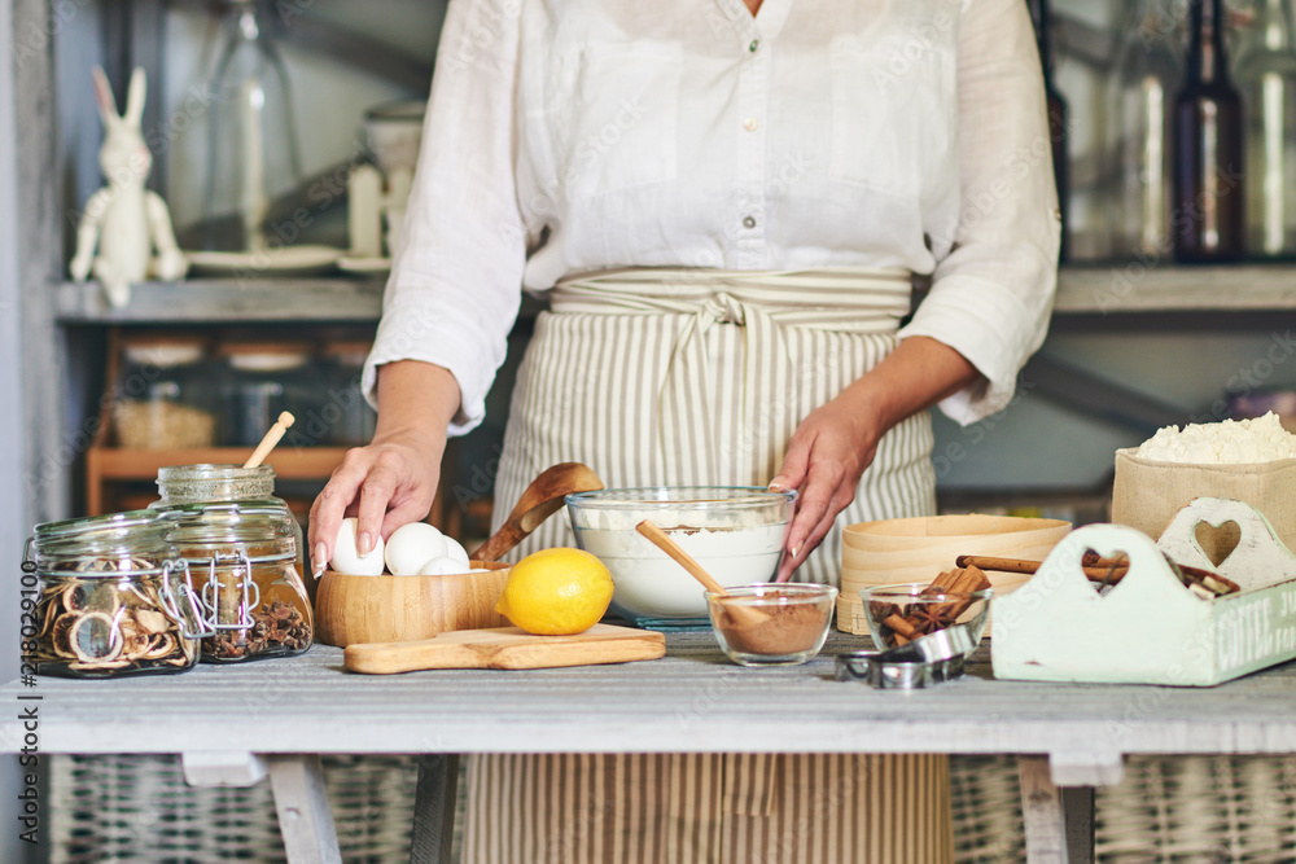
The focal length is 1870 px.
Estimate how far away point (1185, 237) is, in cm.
233.2
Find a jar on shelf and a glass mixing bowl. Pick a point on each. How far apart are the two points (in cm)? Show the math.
Jar on shelf: pixel (112, 599), depth: about 129.4 cm
Glass mixing bowl: pixel (691, 525), depth: about 143.0 cm
Gap across the image: about 40.6 cm
Depth gap = 143.0 - 129.4 = 13.6 cm
Total distance = sqrt(gap across the image^2 + depth gap^2) = sqrt(40.6^2 + 13.6^2) = 42.8 cm
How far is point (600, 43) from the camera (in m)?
1.798
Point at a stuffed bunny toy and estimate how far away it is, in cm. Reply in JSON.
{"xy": [126, 206], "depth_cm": 239.5}
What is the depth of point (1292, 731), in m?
1.150
